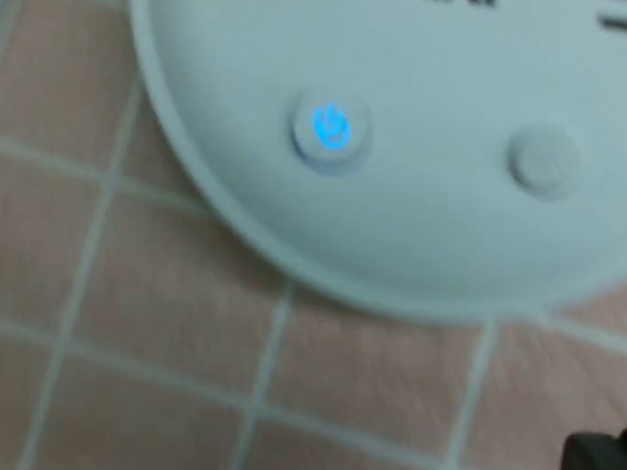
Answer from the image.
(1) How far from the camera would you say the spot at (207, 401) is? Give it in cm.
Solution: That's 18.8 centimeters.
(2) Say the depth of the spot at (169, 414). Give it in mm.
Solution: 188 millimeters, roughly.
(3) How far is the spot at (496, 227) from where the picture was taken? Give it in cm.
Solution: It's roughly 15.9 centimeters from the lens.
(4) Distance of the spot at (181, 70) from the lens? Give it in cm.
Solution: I'd estimate 16.4 centimeters.
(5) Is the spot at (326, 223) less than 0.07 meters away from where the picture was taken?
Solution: No
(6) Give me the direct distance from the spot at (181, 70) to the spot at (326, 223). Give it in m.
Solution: Straight line: 0.042 meters.
